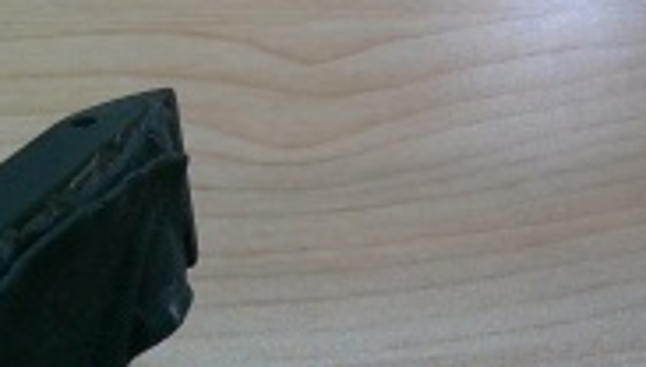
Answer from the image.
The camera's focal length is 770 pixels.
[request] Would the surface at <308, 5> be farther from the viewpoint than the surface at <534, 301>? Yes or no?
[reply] yes
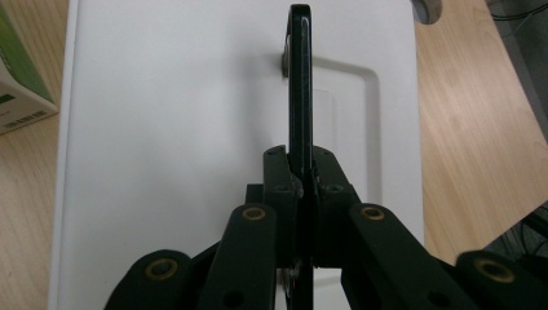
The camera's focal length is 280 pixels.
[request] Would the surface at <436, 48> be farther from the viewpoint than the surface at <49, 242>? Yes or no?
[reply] yes
